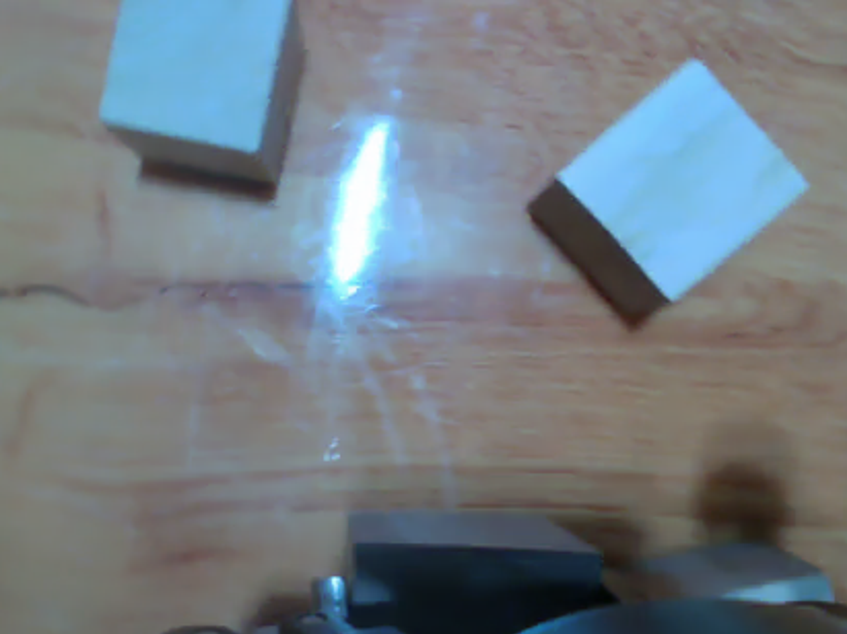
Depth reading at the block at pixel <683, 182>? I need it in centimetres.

The z-distance from the camera to the block at pixel <683, 182> is 26.4 cm.

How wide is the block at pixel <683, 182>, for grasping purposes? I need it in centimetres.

A grasp on the block at pixel <683, 182> requires a jaw opening of about 6.6 cm.

